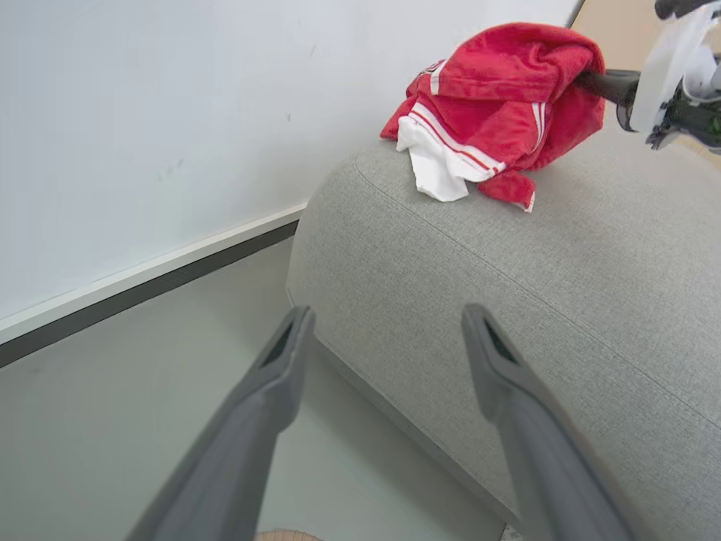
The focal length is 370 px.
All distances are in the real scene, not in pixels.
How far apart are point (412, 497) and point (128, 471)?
0.349 m

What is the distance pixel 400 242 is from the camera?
36.6cm

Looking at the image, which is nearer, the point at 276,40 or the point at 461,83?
the point at 461,83

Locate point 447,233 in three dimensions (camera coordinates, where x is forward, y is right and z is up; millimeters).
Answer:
(353, 85, 36)

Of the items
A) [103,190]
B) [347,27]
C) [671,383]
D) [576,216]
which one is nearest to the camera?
[671,383]

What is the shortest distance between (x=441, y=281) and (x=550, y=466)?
0.295 meters

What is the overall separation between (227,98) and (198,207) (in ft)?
0.549

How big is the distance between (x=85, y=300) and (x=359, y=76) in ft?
1.877

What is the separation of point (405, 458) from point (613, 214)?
1.359 ft

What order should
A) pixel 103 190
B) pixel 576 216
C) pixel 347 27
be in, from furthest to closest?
pixel 347 27
pixel 103 190
pixel 576 216

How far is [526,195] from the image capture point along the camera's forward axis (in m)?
0.358

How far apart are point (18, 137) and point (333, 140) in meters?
0.487

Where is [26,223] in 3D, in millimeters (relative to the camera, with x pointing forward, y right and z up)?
(404, -363, 51)

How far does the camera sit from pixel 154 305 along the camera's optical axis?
0.593 metres

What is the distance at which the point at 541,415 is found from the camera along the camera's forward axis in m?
0.066

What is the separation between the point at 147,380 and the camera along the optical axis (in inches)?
19.75

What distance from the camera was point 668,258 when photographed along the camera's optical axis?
1.179 ft

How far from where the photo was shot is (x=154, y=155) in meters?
0.474

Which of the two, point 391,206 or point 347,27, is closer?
point 391,206

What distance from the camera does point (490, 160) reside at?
0.363 m

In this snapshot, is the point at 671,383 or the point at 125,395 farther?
the point at 125,395

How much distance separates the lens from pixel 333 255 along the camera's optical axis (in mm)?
417

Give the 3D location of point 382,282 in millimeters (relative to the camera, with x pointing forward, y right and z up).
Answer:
(381, 24, -12)
